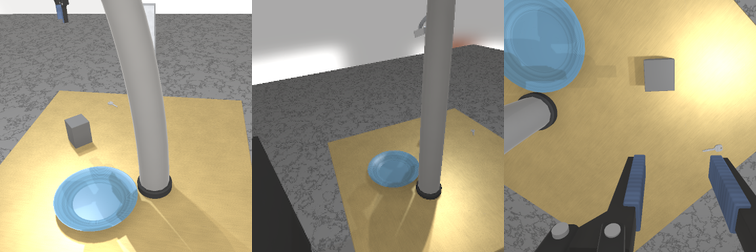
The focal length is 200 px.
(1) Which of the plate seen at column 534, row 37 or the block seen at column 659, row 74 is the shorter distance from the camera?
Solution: The block.
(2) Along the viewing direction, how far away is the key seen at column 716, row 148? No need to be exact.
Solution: 49 centimeters.
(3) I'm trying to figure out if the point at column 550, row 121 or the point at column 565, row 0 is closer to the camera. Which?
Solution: The point at column 565, row 0.
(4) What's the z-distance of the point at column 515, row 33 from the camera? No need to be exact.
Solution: 46 centimeters.
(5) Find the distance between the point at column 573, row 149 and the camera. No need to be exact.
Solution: 54 centimeters.
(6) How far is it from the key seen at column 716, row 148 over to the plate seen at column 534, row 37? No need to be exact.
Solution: 49 centimeters.
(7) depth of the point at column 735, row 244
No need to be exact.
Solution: 158 centimeters.
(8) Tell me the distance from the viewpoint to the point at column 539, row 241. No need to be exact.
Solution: 180 centimeters.
